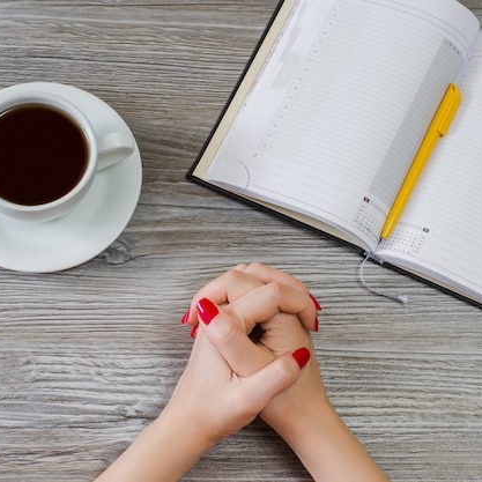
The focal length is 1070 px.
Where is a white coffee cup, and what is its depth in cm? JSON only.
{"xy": [38, 155], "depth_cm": 81.0}
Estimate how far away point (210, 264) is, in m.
0.868
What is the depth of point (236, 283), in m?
0.823
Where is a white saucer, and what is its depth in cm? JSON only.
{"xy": [35, 235], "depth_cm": 82.1}
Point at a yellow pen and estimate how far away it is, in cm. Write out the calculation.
Position in the image: (423, 155)
Edges: (382, 238), (457, 87)
Size in the image = sqrt((457 - 382)^2 + (238 - 87)^2) = 169 px
True size ≈ 14.0 cm
Distance from the camera = focal length * true size / size in the image = 1070 * 14.0 / 169 = 88.6 cm
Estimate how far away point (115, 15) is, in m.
0.903
